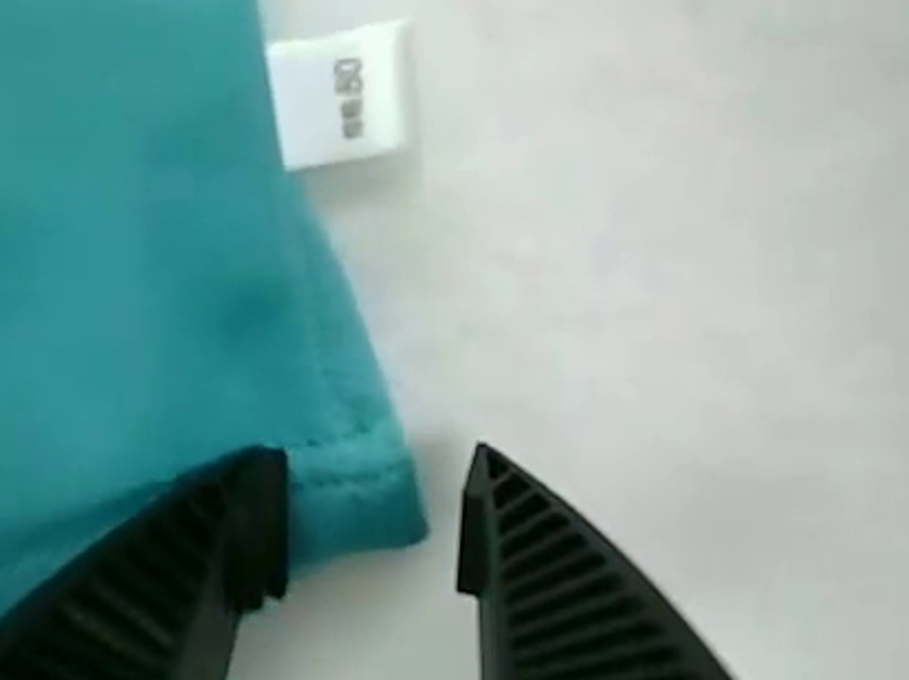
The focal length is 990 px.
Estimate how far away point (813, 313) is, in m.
0.124
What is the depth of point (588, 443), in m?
0.131
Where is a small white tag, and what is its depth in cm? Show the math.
Location: (342, 89)
Opposite edges: (276, 106), (407, 85)
Size in pixels = sqrt((407 - 276)^2 + (106 - 85)^2) = 133 px
True size: about 1.5 cm
Distance = focal length * true size / size in pixels = 990 * 1.5 / 133 = 11.2 cm
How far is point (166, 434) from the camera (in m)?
0.129
